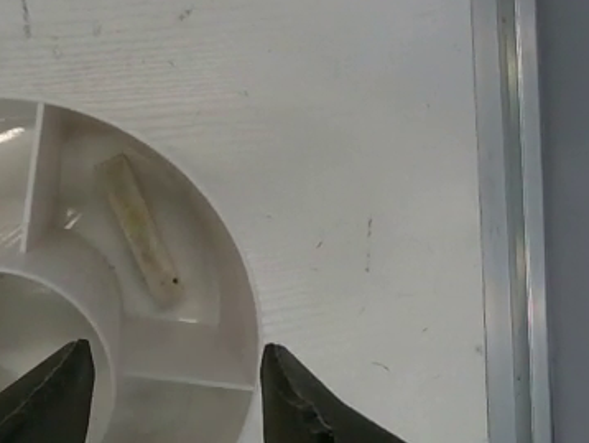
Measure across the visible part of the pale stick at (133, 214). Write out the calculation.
Physical size ≈ 6.5 cm
Edges: (110, 159), (170, 303)
Size in pixels = √((170 - 110)² + (303 - 159)²) = 156 px
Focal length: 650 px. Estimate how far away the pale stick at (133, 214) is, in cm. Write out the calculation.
Distance from the camera = focal length · physical size / size in pixels = 650 · 6.5 / 156 = 27.1 cm
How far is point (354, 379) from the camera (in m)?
0.303
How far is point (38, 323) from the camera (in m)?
0.263
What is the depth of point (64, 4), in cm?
25.7
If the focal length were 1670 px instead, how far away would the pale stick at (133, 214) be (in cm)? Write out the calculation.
Distance from the camera = focal length · physical size / size in pixels = 1670 · 6.5 / 156 = 69.6 cm
